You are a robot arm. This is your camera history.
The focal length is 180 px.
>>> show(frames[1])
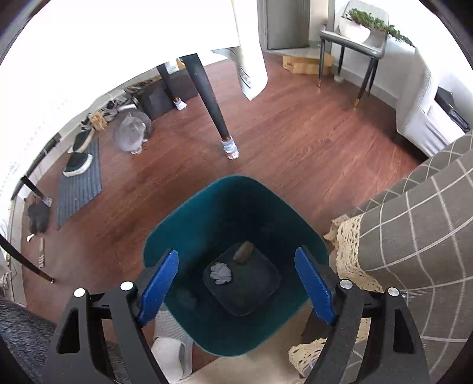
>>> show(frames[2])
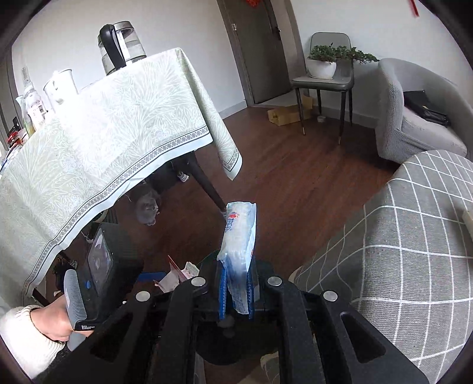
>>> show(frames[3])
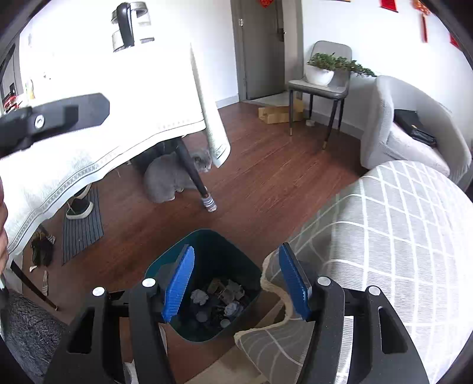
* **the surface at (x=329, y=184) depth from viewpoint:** 910mm
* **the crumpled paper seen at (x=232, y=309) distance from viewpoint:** 480mm
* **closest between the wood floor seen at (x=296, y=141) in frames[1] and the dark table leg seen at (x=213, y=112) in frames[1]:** the dark table leg
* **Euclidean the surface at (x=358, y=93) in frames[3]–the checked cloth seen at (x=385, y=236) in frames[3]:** 1526mm
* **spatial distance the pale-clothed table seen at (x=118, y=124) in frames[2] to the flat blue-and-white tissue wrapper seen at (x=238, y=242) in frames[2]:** 401mm
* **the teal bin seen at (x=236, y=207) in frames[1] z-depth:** 362mm
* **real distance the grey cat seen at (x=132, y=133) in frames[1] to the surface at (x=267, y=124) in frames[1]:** 601mm
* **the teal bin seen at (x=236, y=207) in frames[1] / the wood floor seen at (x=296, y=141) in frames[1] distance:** 503mm
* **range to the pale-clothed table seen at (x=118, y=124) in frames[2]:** 323mm
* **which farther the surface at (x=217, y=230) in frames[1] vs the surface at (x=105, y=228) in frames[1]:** the surface at (x=105, y=228) in frames[1]
